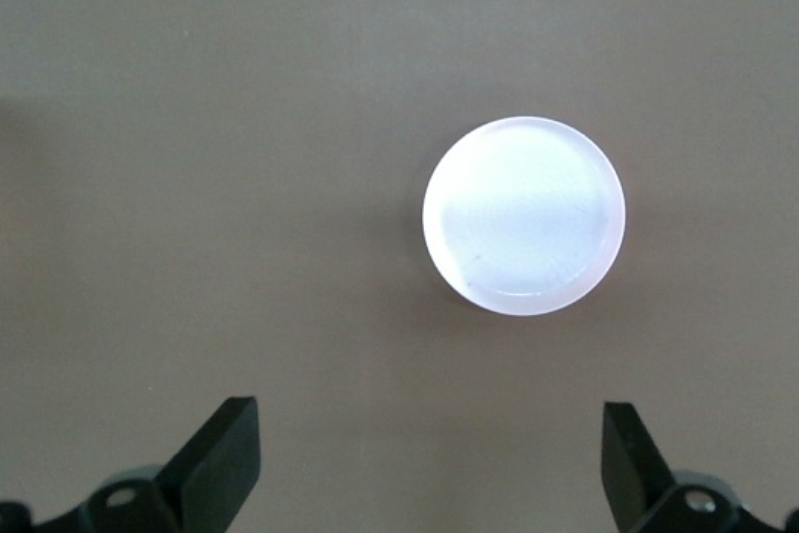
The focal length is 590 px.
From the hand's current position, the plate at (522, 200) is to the right.
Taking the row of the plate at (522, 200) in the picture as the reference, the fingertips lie below it.
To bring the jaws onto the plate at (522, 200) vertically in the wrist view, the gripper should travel 1.7 centimetres up.
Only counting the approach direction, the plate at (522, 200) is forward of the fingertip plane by 38.7 centimetres.
